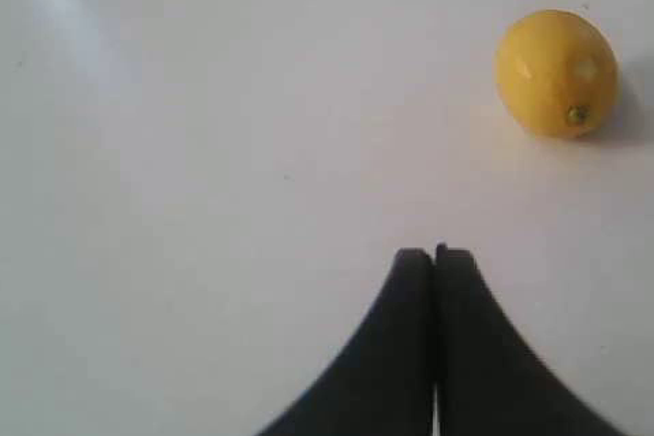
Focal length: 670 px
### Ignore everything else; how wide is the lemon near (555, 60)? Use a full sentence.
The true width of the lemon near (555, 60) is 0.051 m.

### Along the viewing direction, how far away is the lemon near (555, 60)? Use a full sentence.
The lemon near (555, 60) lies at roughly 0.284 m from the camera.

